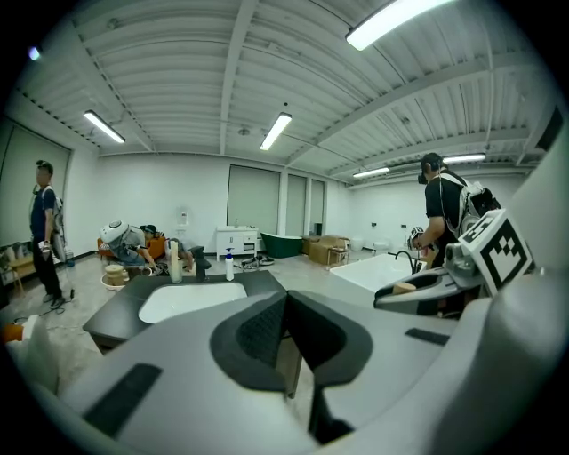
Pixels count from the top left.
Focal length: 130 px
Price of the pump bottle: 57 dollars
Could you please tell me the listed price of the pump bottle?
57 dollars
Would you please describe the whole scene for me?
This is a wide, fisheye view of a large white room with a ribbed ceiling and bright strip lights. A few people wearing gear are standing or bending around the room, among tables, cabinets and assorted items. In the foreground are the dark-tipped jaws of a grey gripper.
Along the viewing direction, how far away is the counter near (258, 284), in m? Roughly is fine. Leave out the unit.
0.6
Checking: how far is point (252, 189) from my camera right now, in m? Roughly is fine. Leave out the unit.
3.5
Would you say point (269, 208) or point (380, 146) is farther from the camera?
point (269, 208)
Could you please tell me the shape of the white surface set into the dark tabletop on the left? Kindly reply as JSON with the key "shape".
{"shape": "rounded rectangle"}
